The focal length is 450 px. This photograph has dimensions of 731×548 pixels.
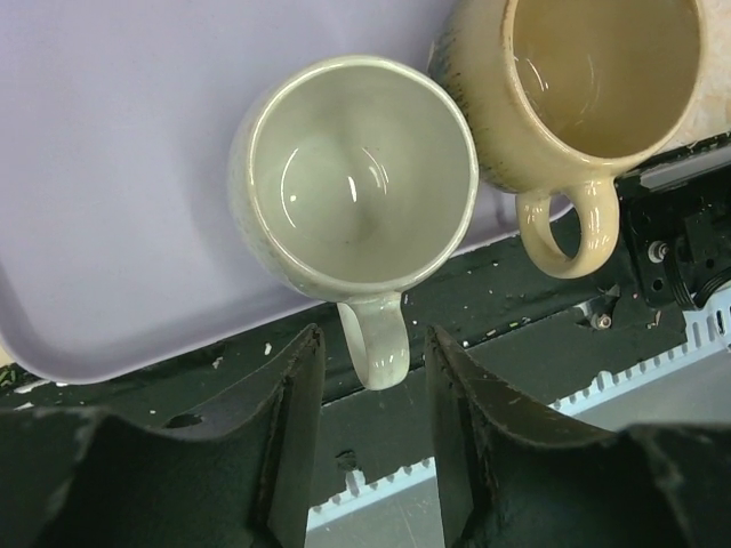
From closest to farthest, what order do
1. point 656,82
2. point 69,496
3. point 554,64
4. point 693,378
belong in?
point 69,496, point 656,82, point 554,64, point 693,378

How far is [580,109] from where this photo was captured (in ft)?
0.681

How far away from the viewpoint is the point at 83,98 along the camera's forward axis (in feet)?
0.655

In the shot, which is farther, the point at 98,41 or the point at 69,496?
the point at 98,41

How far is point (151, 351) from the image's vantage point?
21.6 cm

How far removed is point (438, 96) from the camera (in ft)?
0.488

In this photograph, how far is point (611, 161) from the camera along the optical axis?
0.533ft

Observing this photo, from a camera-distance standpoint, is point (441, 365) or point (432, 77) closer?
point (441, 365)

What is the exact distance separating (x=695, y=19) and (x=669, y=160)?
0.131 metres

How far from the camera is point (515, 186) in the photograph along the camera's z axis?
0.625 ft

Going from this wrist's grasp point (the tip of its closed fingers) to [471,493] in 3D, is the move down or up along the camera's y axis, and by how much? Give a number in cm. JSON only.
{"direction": "down", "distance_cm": 2.2}

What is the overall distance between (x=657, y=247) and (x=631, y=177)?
4.5 centimetres

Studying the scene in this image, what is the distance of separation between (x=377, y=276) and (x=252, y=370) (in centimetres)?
10.7

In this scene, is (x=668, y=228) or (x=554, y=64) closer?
(x=554, y=64)

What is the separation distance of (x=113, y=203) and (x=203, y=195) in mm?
41

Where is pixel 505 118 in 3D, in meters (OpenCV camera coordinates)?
(0.048, -0.056, 0.159)

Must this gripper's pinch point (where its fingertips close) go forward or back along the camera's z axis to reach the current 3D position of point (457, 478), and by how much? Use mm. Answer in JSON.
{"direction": "back", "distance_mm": 53}

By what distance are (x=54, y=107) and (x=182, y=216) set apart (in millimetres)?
71

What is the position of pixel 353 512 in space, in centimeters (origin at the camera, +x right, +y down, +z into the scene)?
(-1.0, 13.4, 24.9)

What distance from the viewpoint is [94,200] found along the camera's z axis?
0.674ft

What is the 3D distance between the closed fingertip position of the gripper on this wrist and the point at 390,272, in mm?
24

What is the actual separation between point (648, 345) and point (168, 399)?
0.282 meters

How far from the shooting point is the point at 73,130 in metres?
0.200

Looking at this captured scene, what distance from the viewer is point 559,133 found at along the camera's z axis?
0.215 metres

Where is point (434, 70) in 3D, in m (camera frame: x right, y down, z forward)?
(0.026, -0.085, 0.185)

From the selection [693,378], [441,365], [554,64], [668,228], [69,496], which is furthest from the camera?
[693,378]

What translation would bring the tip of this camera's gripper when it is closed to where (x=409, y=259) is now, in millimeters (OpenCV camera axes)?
(13, -25, 18)
